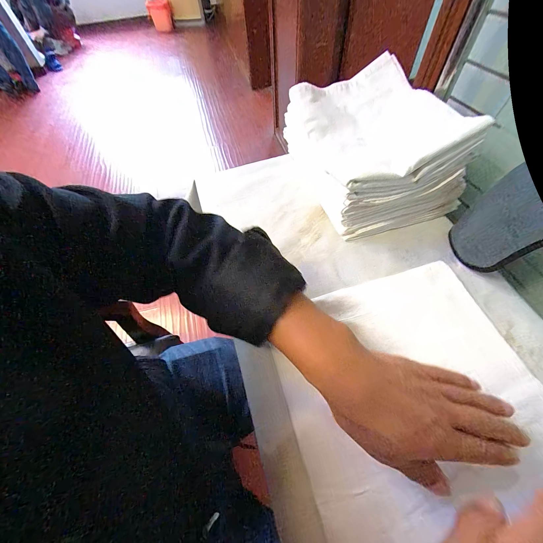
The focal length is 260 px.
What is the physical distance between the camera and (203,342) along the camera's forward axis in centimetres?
50.6

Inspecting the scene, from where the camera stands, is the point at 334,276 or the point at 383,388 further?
the point at 334,276

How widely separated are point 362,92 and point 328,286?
345 mm

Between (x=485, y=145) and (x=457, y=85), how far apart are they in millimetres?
110

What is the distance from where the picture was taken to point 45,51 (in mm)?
1135

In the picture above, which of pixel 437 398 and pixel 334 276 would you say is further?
pixel 334 276

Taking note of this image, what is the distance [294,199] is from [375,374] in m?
0.321

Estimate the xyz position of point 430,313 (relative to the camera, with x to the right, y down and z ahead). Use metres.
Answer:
(0.207, 0.054, 0.333)

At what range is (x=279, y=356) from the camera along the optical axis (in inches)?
12.15

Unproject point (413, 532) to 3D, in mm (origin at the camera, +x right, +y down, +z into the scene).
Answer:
(126, 232, 227)

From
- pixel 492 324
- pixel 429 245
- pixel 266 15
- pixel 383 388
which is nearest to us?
pixel 383 388

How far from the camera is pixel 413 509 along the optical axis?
0.235 metres

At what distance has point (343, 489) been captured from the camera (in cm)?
24.4

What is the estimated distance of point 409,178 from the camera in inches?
13.19

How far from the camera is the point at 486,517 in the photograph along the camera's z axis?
0.584 ft

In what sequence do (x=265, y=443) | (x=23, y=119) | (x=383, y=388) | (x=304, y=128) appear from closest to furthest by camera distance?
(x=383, y=388) → (x=265, y=443) → (x=304, y=128) → (x=23, y=119)

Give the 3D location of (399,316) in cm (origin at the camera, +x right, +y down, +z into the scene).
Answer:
(16.6, 5.9, 33.1)

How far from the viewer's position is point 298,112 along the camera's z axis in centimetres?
43.5

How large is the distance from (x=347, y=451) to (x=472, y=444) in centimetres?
10.9

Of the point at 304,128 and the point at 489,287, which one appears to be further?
the point at 304,128

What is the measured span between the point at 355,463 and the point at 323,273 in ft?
0.727

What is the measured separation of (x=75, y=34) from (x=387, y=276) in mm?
1511

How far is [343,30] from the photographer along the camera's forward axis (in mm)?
857
